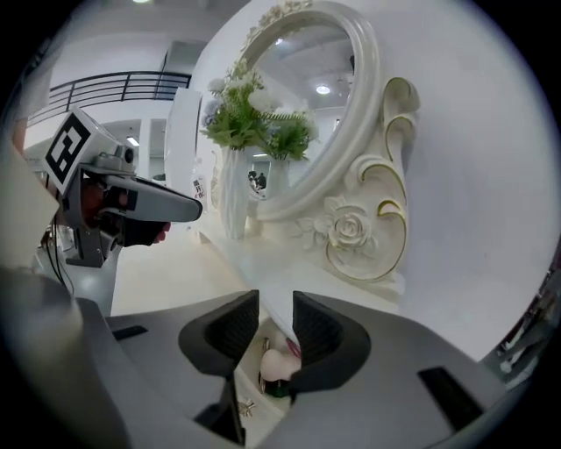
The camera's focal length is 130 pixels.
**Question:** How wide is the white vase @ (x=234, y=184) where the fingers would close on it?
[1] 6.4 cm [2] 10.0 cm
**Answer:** 1

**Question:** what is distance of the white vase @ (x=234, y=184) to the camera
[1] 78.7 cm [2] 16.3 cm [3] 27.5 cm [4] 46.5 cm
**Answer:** 3

